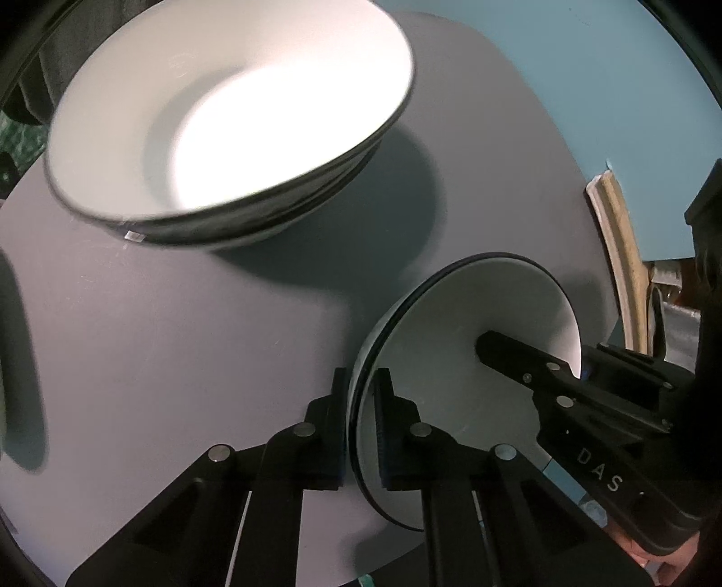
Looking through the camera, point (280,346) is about 11.2 cm away.
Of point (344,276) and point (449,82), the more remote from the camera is point (449,82).
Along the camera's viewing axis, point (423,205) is 14.0 cm out.
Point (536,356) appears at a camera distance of 10.1 cm.
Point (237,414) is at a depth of 10.4 cm.
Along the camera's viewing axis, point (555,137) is 18.8 cm out.
